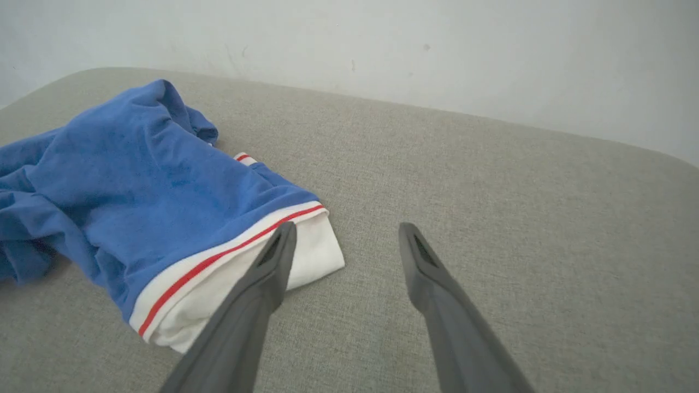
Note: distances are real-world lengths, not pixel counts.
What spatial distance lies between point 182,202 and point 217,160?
44mm

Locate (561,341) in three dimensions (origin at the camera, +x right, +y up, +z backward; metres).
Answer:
(0.138, -0.083, -0.170)

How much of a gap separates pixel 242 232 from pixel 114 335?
0.351 feet

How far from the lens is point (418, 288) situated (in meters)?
0.088

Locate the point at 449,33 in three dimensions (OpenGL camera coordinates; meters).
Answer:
(0.152, 0.283, -0.409)

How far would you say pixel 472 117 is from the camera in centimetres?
36.7

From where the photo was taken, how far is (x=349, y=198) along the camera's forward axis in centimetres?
24.3

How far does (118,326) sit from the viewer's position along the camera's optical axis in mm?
175

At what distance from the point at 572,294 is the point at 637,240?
10.4 centimetres

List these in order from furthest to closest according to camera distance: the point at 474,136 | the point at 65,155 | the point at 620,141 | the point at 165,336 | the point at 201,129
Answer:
the point at 620,141 → the point at 474,136 → the point at 201,129 → the point at 65,155 → the point at 165,336

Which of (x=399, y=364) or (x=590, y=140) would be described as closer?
(x=399, y=364)

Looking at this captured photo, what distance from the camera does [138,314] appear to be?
0.158m

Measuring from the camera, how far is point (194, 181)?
0.210m

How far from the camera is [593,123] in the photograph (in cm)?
43.6

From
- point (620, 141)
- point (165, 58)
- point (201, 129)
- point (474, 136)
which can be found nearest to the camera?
point (201, 129)

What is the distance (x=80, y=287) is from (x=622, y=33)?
2.187 ft

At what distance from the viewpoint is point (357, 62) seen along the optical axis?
48.2cm

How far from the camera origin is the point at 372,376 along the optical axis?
159mm

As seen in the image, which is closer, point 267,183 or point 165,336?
point 165,336

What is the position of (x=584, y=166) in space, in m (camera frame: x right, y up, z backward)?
(0.263, 0.055, -0.294)

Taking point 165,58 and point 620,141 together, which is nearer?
point 620,141

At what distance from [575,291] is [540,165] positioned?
0.503 feet

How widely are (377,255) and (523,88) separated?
421mm
